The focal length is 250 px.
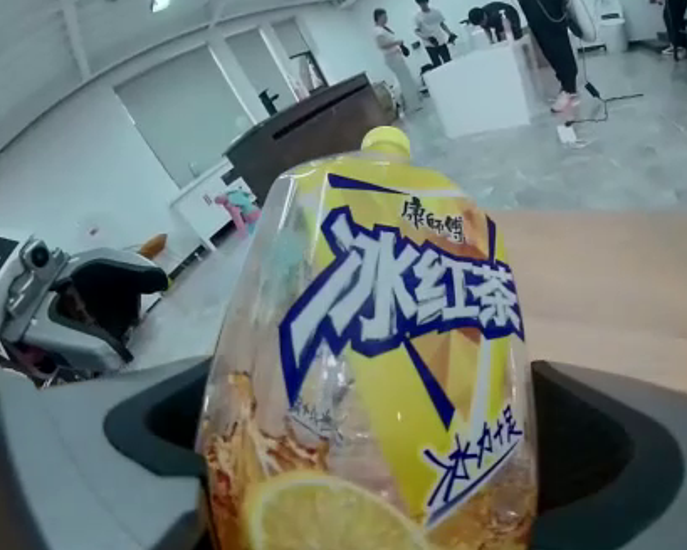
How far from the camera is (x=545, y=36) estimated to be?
935 millimetres

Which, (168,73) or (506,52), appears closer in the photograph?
(506,52)

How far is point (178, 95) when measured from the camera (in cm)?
277.3

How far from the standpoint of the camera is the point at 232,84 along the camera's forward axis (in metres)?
3.148

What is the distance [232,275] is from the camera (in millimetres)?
2108

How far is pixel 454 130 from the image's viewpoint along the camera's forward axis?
5.737 ft

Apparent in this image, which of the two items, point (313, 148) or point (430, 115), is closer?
point (313, 148)

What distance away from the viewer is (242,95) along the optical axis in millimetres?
3280

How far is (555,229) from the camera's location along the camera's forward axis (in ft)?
0.775

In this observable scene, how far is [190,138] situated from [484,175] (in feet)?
12.219

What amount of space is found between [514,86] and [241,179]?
124.32 inches

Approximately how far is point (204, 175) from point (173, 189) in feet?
1.902

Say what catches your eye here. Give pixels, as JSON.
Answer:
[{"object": "bottle", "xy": [383, 391]}]

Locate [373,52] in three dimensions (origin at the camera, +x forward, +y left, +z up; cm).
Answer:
(419.6, -51.7, 469.5)

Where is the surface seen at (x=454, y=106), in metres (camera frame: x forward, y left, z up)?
(1.589, -0.840, 1.296)

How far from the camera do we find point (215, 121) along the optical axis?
319.3cm

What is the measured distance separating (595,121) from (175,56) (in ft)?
15.704

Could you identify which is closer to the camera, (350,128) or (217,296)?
(350,128)
